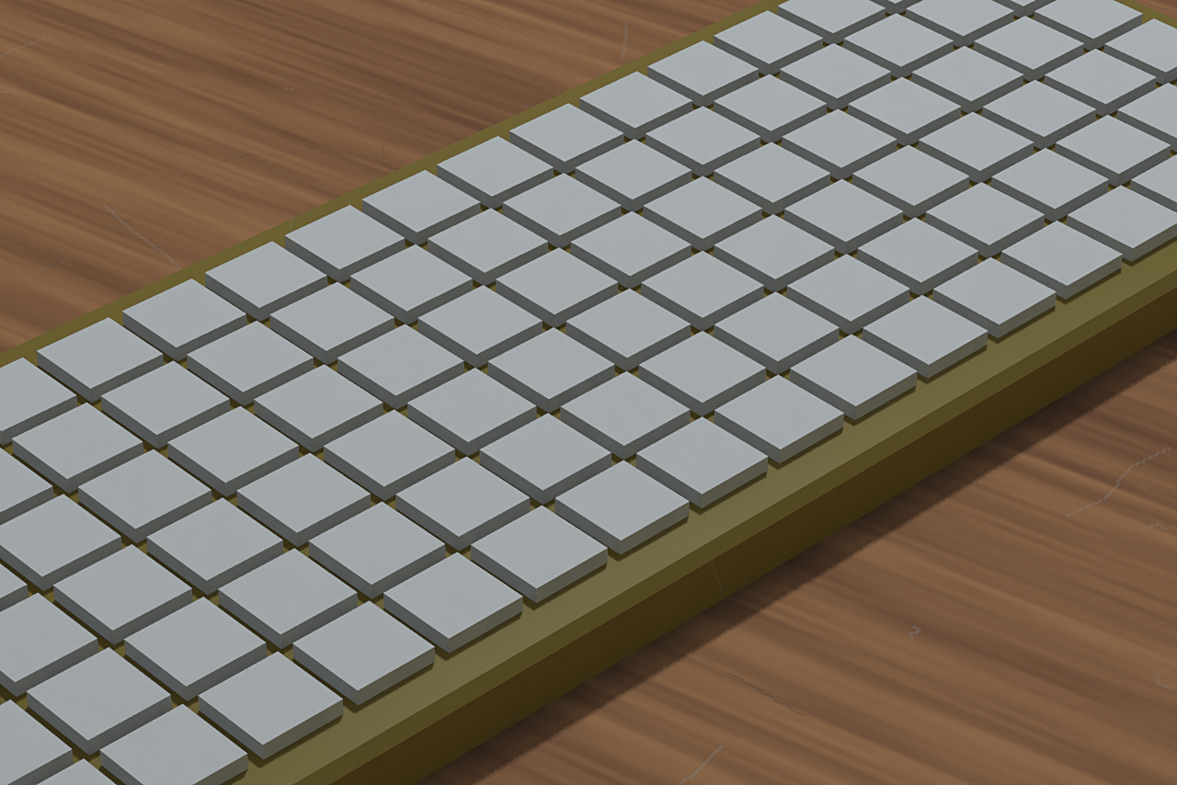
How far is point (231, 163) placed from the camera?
703 millimetres

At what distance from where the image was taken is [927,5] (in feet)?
2.379

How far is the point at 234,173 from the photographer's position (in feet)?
2.297

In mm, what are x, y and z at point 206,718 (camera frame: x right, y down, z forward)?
(-60, 51, 539)

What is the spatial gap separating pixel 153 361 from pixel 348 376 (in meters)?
0.035

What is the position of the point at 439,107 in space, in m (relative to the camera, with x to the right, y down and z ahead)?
(-0.031, -0.060, 0.723)

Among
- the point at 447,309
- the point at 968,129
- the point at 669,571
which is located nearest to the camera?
the point at 669,571

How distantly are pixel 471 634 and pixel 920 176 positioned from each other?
162 mm

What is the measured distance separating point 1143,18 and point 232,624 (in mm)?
272

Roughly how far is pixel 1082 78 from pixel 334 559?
0.214 metres

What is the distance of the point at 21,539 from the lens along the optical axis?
0.571m

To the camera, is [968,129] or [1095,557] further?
[968,129]

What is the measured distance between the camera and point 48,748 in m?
0.528

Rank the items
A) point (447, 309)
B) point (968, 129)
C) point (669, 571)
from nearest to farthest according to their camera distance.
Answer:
point (669, 571), point (447, 309), point (968, 129)

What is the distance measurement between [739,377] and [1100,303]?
74 mm

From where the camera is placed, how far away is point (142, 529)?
1.887 feet

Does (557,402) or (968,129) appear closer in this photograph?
(557,402)

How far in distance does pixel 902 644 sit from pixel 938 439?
0.158ft

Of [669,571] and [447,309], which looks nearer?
[669,571]

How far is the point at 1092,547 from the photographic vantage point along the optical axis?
600 mm

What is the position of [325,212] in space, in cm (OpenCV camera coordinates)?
(-5.0, -3.4, 66.1)

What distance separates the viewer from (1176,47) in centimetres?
71.1

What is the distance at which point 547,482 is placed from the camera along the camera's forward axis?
1.922ft
